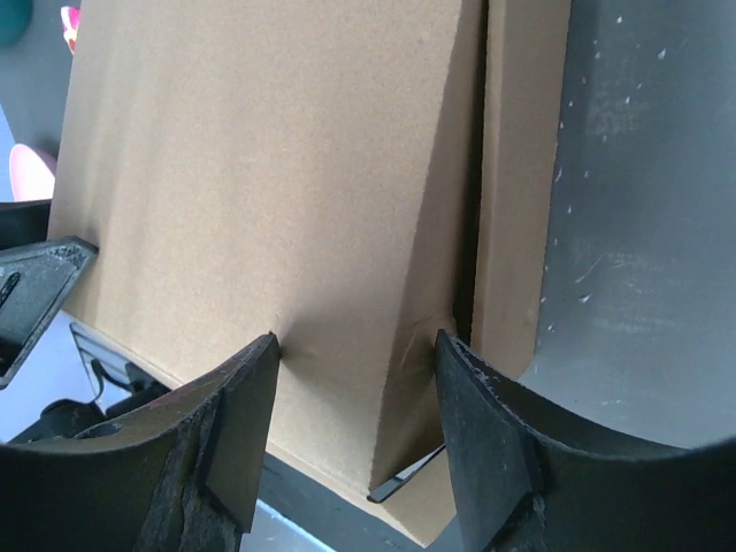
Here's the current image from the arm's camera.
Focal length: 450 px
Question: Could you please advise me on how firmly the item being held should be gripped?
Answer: Please grip it gently but securely, as thin cardboard can crease or crush if squeezed too hard.

Question: From the camera, how far is the dark grey table at pixel (633, 230)? Round it.
Answer: I'd estimate 18 centimeters.

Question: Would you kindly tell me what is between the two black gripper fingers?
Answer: Part of a cardboard box

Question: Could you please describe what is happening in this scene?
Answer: Two black gripper fingers are closed around the edge of a brown cardboard box, which has an open flap. The box is over a scuffed dark grey surface, and a few other things, including something pink and a black angular part, are partly visible at the left.

Question: The dark grey table at pixel (633, 230) and pixel (570, 391): distance? Round it.
Answer: I'd say 8 centimeters.

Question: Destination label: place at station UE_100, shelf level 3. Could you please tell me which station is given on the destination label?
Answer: The station given on the label is UE_100.

